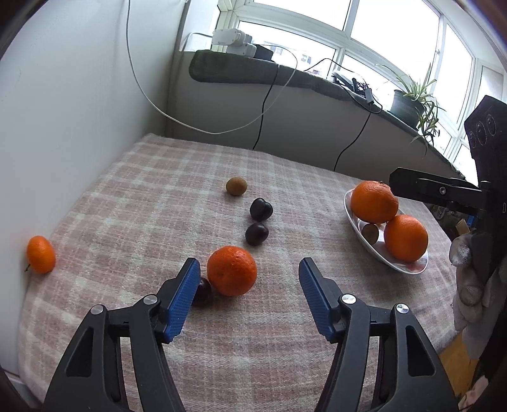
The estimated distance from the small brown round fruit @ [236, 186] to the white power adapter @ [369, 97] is 19.1 inches.
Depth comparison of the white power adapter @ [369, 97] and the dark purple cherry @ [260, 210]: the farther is the white power adapter.
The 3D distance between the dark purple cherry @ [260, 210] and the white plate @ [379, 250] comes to 7.1 inches.
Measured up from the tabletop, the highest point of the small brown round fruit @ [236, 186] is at 0.7 inches.
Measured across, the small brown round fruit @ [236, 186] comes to 1.0 inches.
